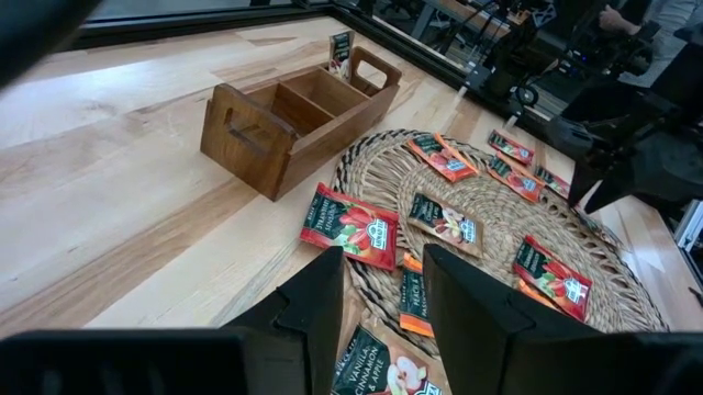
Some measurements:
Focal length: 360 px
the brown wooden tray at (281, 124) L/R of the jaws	left
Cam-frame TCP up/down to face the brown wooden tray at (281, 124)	up
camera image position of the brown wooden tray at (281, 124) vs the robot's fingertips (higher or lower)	higher
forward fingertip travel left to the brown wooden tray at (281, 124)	6 inches
